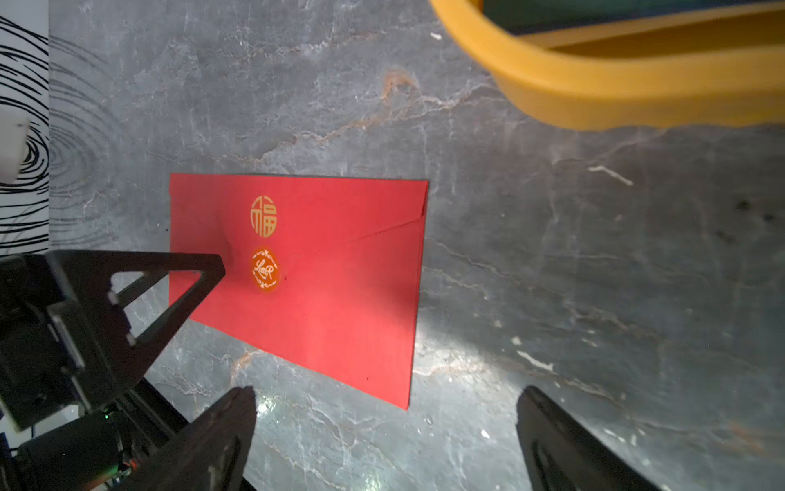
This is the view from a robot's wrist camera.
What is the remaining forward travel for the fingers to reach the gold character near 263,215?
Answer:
Along the gripper's pointing direction, the gold character near 263,215 lies ahead of the fingertips by 10.8 cm.
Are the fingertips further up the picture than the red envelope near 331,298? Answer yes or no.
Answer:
No.
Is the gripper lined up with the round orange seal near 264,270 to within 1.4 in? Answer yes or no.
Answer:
no
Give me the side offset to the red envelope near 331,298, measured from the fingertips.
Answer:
The lateral offset of the red envelope near 331,298 from the gripper fingertips is 3.2 cm left.
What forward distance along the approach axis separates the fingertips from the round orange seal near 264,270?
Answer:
The forward distance from the fingertips along the approach axis to the round orange seal near 264,270 is 9.5 cm.
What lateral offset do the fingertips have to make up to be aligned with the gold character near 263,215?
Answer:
In the left-right direction, the gold character near 263,215 is displaced from the claw by 8.2 cm left.
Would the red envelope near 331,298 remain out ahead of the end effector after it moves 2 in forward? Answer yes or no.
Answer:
yes
